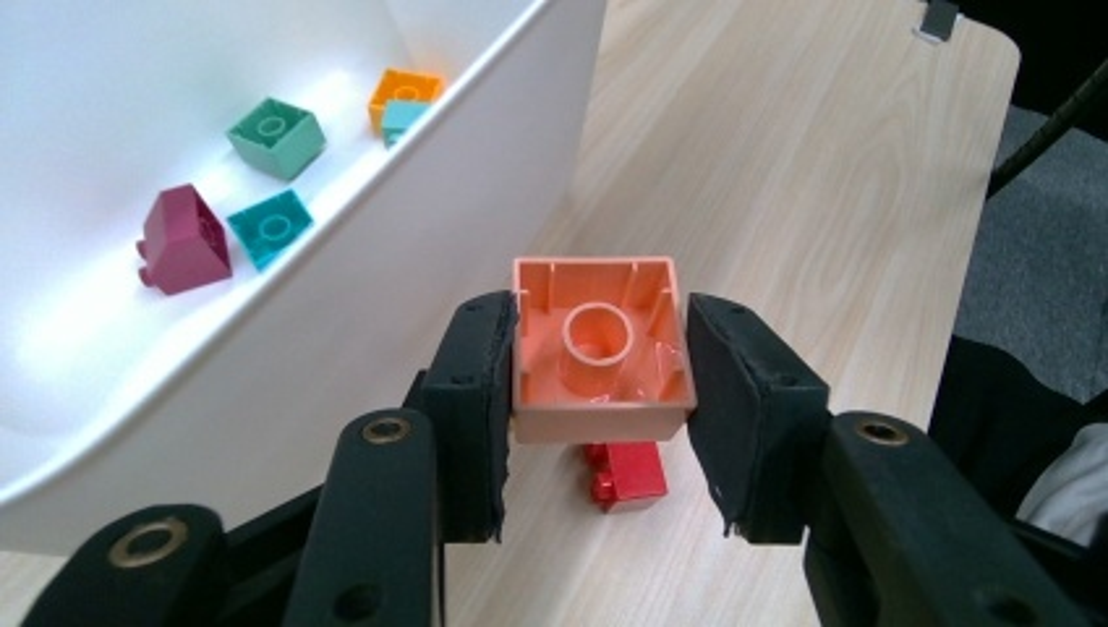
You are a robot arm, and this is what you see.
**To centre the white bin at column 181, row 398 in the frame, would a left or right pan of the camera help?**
left

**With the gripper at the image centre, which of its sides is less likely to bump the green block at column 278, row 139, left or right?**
right

